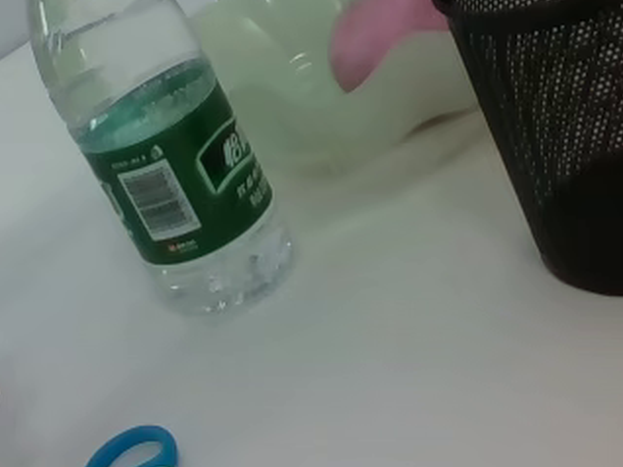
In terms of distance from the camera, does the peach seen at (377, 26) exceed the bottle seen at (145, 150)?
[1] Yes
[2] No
[1] Yes
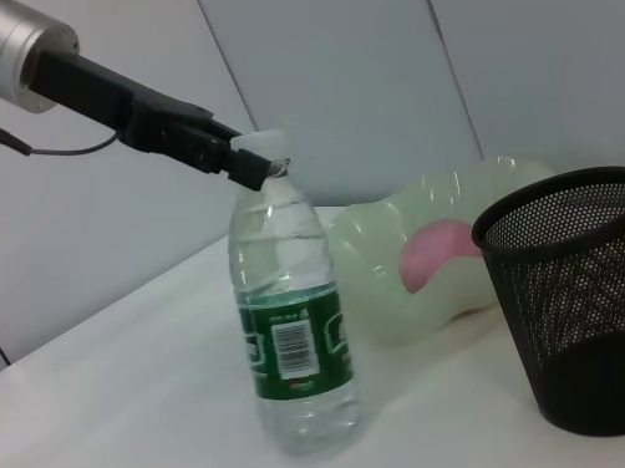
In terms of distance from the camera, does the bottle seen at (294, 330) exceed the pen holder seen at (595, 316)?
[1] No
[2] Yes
[2] Yes
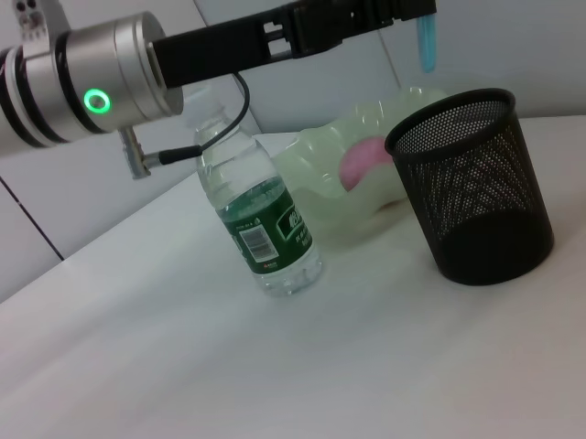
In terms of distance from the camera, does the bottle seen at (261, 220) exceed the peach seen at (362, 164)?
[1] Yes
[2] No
[2] No
